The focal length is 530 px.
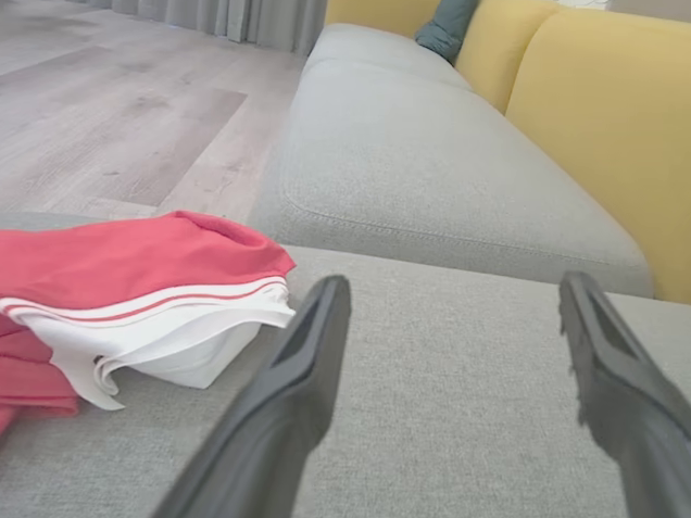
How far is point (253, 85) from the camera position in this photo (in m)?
2.526

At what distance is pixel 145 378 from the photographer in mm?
303

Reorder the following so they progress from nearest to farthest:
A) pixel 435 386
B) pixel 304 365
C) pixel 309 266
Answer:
pixel 304 365, pixel 435 386, pixel 309 266

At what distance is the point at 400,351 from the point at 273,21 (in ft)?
11.714

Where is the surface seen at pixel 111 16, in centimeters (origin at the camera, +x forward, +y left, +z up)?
(334.5, 134.9, 142.3)

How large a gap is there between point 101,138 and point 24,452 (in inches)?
59.44

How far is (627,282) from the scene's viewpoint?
681 millimetres

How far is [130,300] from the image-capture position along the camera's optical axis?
0.315m

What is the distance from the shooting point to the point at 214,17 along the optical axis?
3.492 m

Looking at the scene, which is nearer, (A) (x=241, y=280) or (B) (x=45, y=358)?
(B) (x=45, y=358)

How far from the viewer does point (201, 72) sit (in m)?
2.574

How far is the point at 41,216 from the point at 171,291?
0.764ft

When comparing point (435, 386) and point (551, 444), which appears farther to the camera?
point (435, 386)

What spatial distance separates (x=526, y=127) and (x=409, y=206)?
35.35 inches

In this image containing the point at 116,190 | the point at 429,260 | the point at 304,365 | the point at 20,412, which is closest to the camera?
the point at 304,365

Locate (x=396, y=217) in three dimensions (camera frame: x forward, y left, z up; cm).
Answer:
(64.9, -6.3, 5.0)

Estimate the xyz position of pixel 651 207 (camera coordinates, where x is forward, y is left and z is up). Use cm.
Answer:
(78.4, -49.3, 8.3)

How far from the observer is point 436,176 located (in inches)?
29.10

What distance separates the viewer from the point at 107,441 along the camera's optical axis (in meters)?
0.267

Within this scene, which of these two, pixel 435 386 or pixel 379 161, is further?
pixel 379 161

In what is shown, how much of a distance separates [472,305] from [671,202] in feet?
1.689

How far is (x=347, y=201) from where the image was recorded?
65.8 centimetres

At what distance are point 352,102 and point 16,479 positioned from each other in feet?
2.918
